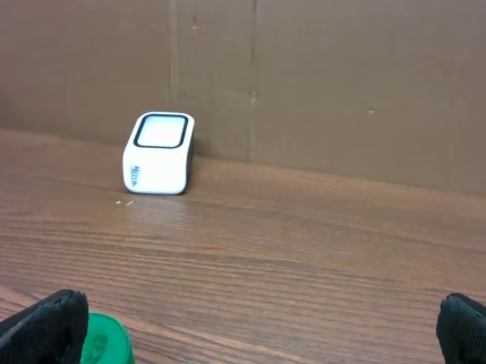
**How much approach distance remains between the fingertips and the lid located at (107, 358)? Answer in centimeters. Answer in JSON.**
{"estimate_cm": 6.4}

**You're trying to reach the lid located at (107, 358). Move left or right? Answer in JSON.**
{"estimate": "left"}

